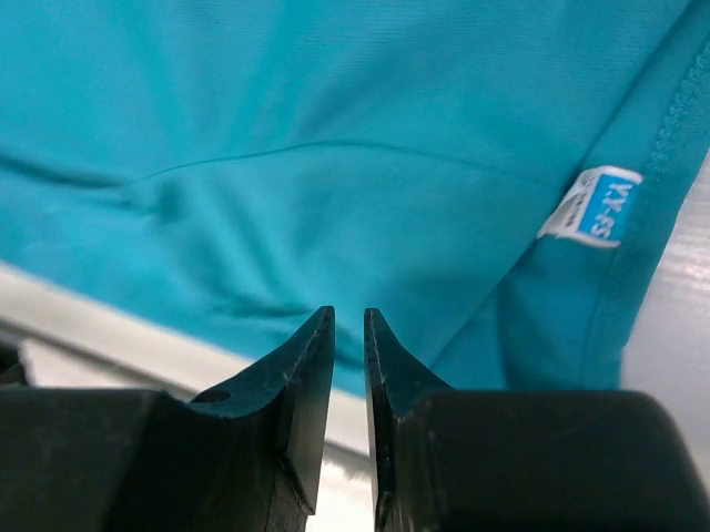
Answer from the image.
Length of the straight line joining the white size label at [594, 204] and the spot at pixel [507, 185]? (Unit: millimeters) 28 millimetres
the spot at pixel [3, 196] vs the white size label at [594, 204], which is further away The spot at pixel [3, 196]
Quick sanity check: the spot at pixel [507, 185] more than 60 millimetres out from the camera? Yes
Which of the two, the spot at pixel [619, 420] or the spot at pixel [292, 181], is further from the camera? The spot at pixel [292, 181]
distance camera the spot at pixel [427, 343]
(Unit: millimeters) 188 millimetres
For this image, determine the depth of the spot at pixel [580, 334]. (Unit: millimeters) 162 millimetres
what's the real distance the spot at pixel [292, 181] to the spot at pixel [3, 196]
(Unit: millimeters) 214 millimetres
